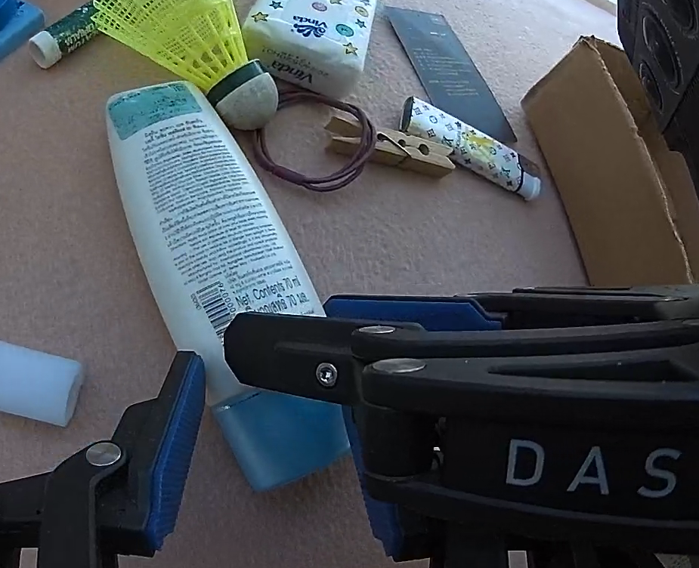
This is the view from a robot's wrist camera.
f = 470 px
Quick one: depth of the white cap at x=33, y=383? It's about 0.110 m away.
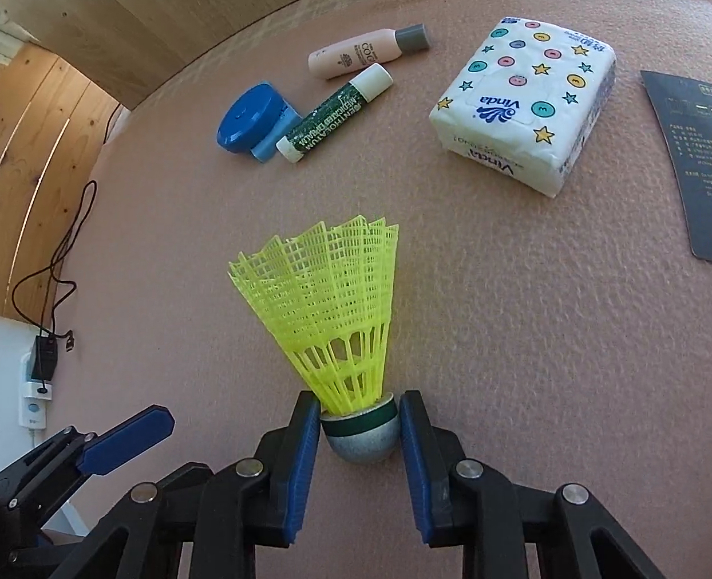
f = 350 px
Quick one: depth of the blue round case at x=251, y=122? It's about 0.186 m away.
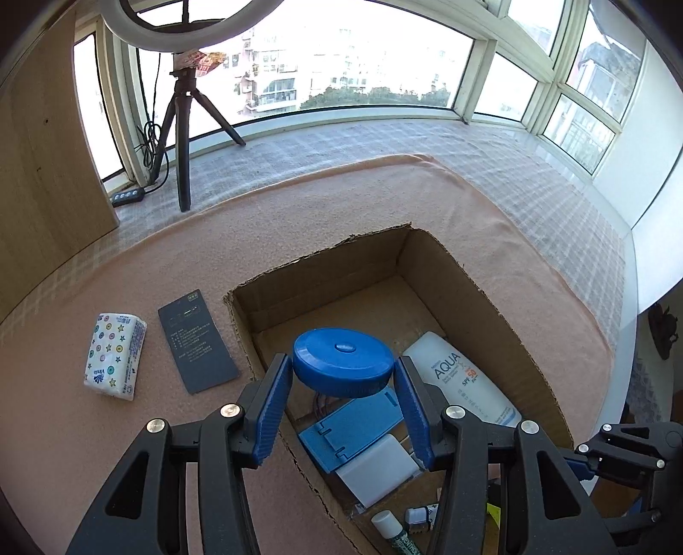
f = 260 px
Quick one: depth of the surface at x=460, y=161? It's about 0.473 m away.
